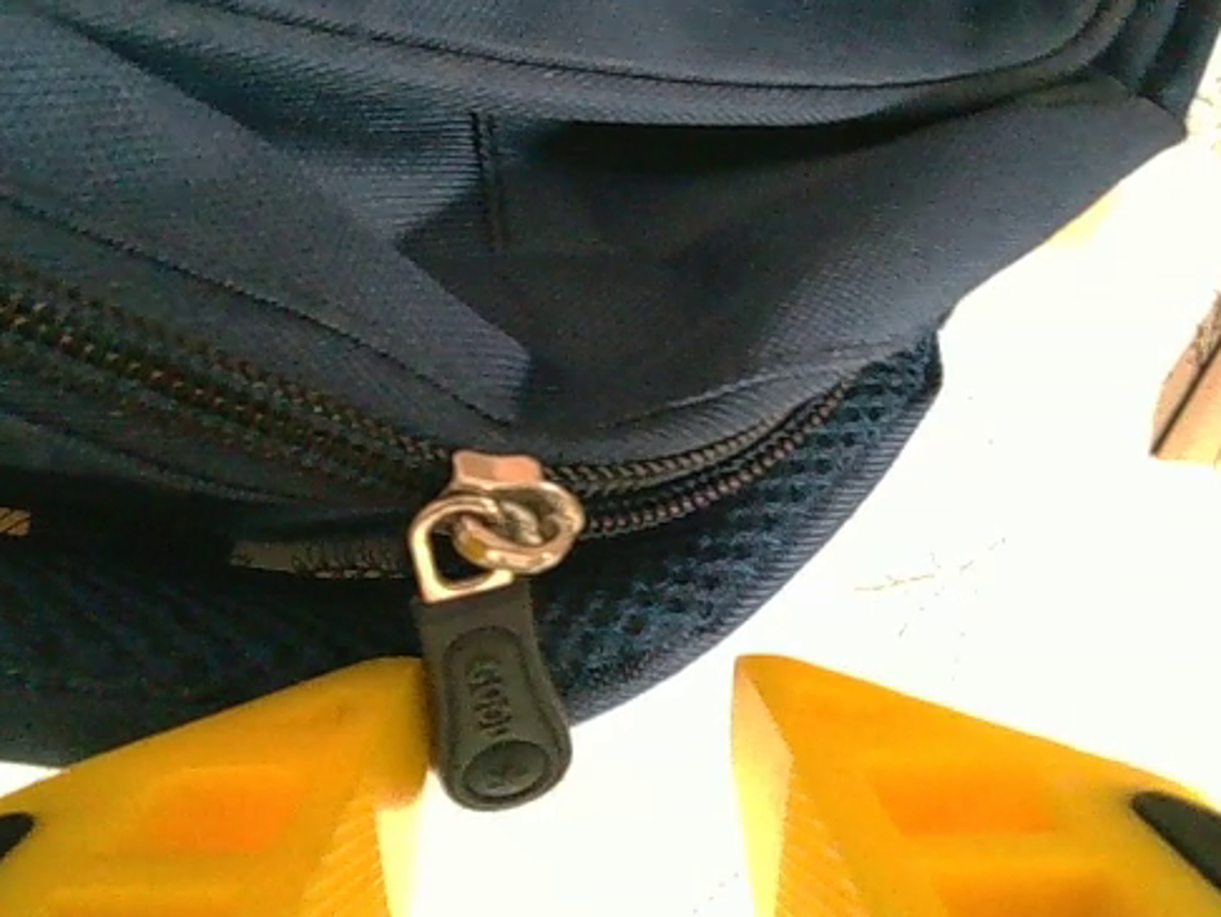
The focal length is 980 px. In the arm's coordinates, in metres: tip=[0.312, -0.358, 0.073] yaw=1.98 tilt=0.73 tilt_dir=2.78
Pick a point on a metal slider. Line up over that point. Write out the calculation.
Metal slider: pixel (496, 528)
Going straight down, the gripper lands at: (553, 685)
Error right in the picture ≈ -0.009 m
Error up in the picture ≈ 0.017 m
Picture right, in the arm's axes = (cos(yaw), sin(yaw)) = (cos(1.98), sin(1.98)) = (-0.398, 0.917)
Picture up, in the arm's axes = (-sin(yaw), cos(yaw)) = (-0.917, -0.398)
Move = error right × picture right + error up × picture up = -0.009 × (-0.398, 0.917) + 0.017 × (-0.917, -0.398) = (-0.012, -0.015) m
New position = tip + move = (0.312, -0.358) + (-0.012, -0.015) = (0.300, -0.373) m
Length of the move = √((-0.012)² + (-0.015)²) = 0.019 m
Lined up before the move (within 0.02 m)? 0.019 < 0.02, so yes
